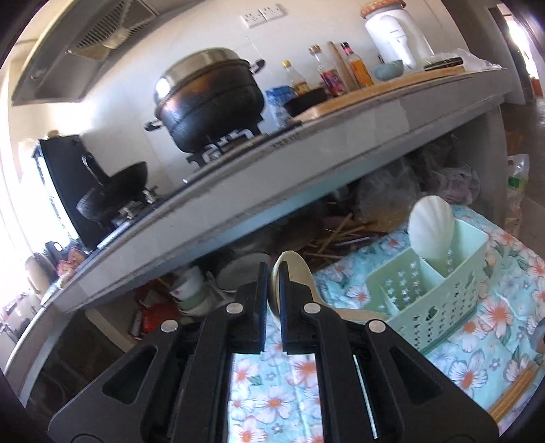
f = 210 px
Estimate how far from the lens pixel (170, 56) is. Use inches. 24.4 inches
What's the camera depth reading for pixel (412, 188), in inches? 19.2 inches
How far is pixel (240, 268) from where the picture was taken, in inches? 27.9 inches
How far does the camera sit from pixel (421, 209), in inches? 7.0 inches
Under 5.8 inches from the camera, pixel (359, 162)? no
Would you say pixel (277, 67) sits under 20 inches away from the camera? no
